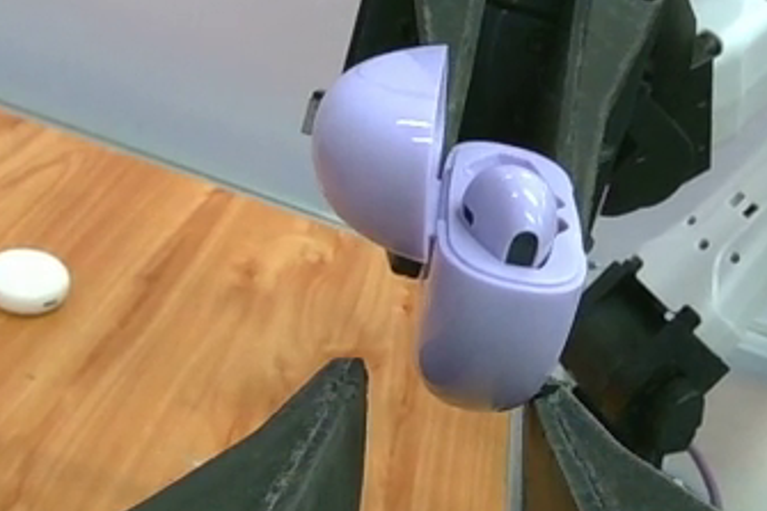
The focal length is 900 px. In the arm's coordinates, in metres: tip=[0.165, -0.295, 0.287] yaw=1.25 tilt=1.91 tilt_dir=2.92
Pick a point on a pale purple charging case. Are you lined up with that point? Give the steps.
Pale purple charging case: at (502, 260)
Where the gripper would land if lowered straight down: (437, 385)
Offset right in the image ≈ -0.002 m
Offset up in the image ≈ -0.022 m (measured in the arm's xy plane; from this camera angle, the point appears above the landing spot)
Image right, in the arm's axes = (cos(yaw), sin(yaw)) = (cos(1.25), sin(1.25)) = (0.315, 0.949)
Image up, in the arm's axes = (-sin(yaw), cos(yaw)) = (-0.949, 0.315)
Move = offset right × image right + offset up × image up = -0.002 × (0.315, 0.949) + (-0.022) × (-0.949, 0.315) = (0.020, -0.009) m
New position = tip + move = (0.165, -0.295) + (0.020, -0.009) = (0.185, -0.304) m
Distance to move = √(0.020² + (-0.009)²) = 0.022 m
Lined up (within 0.02 m)? 0.022 ≥ 0.02, so no
